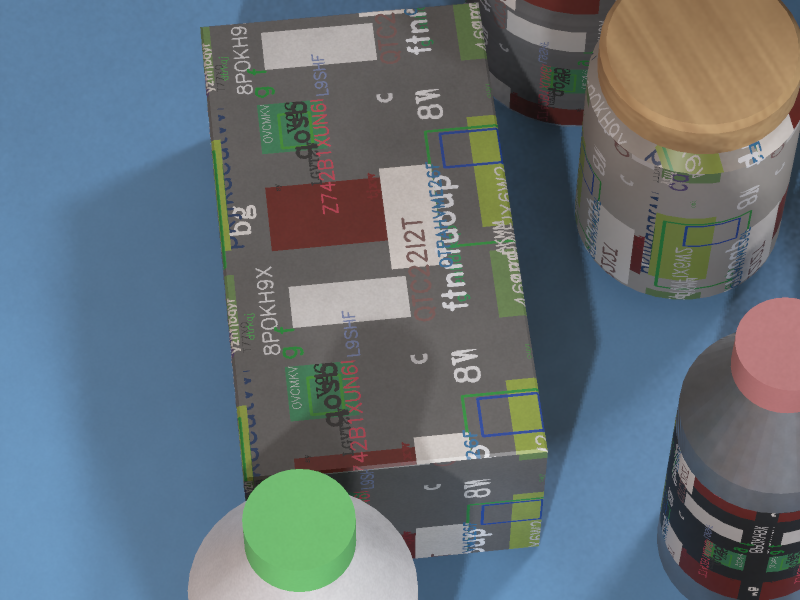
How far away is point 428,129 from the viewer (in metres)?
0.961

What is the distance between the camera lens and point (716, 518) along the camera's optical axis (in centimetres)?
89.5

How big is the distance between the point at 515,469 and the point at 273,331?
3.32 inches

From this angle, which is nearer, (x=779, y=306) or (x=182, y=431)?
(x=779, y=306)

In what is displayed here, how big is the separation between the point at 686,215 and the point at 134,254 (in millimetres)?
187

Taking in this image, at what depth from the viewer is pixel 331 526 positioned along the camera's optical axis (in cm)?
80.6

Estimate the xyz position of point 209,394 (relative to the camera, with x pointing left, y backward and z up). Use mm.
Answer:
(61, -986, -30)

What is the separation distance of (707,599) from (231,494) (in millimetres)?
153

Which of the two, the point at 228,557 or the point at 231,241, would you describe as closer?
the point at 228,557

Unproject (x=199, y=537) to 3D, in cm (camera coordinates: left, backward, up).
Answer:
(6.3, -95.9, -7.5)

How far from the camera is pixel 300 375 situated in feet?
3.003

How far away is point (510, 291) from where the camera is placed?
93.0cm

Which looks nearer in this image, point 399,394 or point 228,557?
point 228,557

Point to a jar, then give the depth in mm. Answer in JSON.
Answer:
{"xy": [688, 142], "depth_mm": 924}

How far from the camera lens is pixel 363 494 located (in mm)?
913

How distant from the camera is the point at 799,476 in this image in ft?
2.851

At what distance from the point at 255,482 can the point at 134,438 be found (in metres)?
0.089

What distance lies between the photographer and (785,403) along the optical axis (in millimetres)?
852
